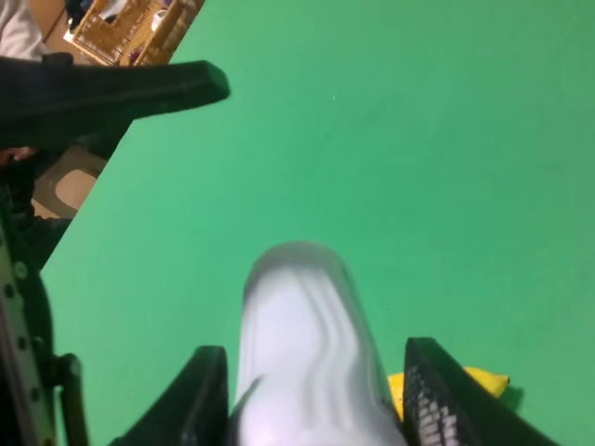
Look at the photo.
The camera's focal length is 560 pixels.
In camera coordinates, the spot at (363, 78) has a depth of 462 millimetres.
The vector from the spot at (79, 294) to the spot at (468, 416) has a length of 576 millimetres.
Between the spot at (590, 100) and the spot at (79, 294), the one that comes first in depth is the spot at (590, 100).
